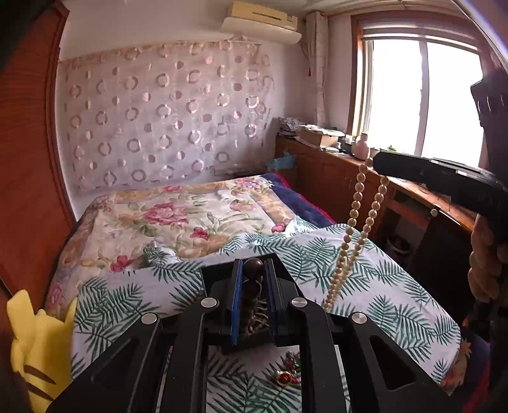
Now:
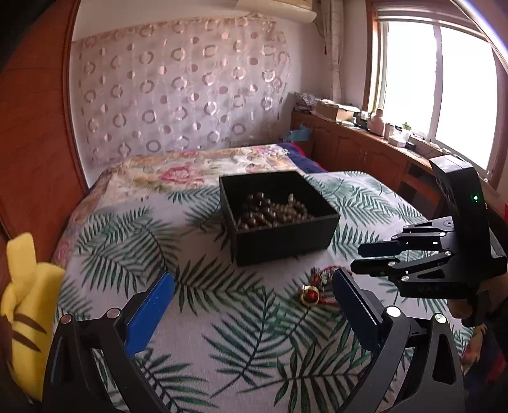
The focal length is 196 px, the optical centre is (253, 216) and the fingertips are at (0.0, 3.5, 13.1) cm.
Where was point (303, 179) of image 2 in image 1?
[282, 264]
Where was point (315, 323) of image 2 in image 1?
[288, 398]
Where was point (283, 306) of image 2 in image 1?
[262, 386]
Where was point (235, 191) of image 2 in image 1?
[215, 277]
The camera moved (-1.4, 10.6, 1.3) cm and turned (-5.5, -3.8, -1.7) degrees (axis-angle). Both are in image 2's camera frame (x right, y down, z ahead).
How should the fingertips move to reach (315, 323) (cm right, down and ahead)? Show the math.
Same point in image 1: (288, 398)
Lens distortion: too large to triangulate
Depth by eye: about 16.7 cm
Right of the camera: about 6.2 cm
Down from the camera: about 10.7 cm
From the fingertips = (right, down, depth) - fingertips = (6.2, 10.7, 16.7) - (0.0, 3.5, 13.1) = (6.2, 7.2, 3.6) cm
Is that point where the fingertips would close? no
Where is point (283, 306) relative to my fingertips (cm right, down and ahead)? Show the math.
Same point in image 1: (262, 386)
Lens distortion: too large to triangulate
Depth by eye: about 18.4 cm
Right of the camera: about 3.1 cm
Down from the camera: about 9.2 cm
From the fingertips = (right, down, depth) - fingertips = (3.1, 9.2, 18.4) - (0.0, 3.5, 13.1) = (3.1, 5.7, 5.3) cm
Is that point where the fingertips would close? no
